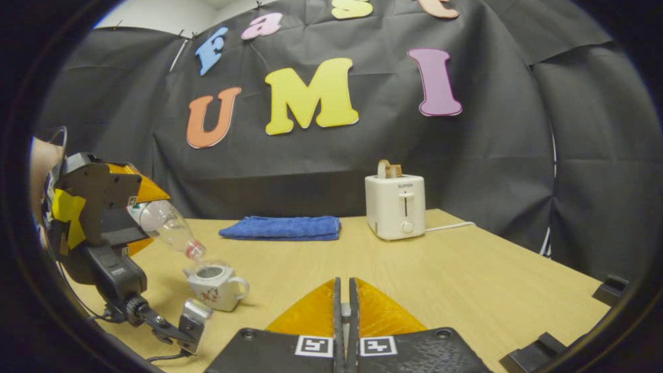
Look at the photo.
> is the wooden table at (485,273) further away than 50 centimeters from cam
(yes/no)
no
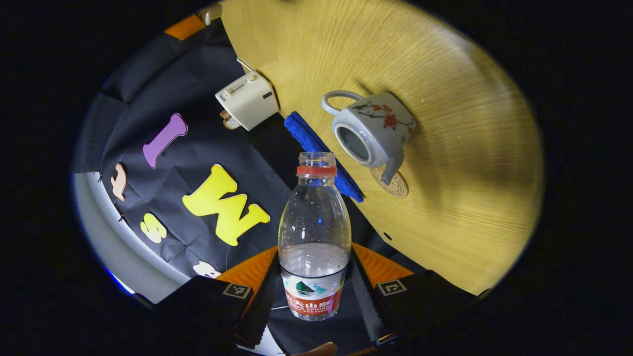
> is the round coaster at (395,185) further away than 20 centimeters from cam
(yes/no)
yes
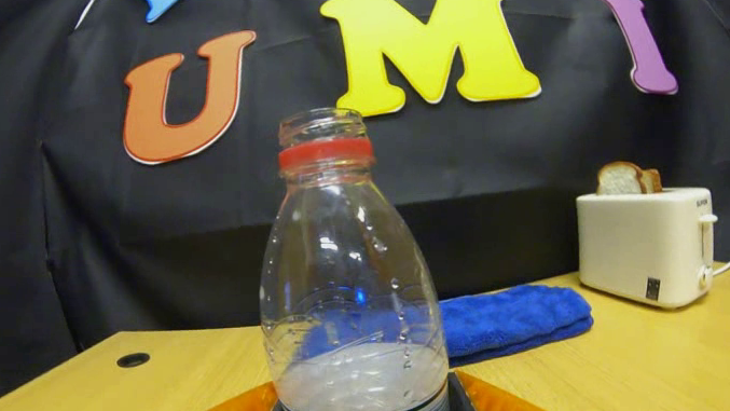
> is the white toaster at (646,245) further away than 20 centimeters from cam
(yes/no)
yes
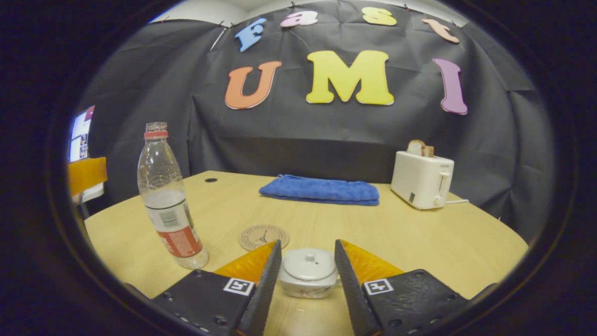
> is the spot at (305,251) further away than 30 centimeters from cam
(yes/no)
no
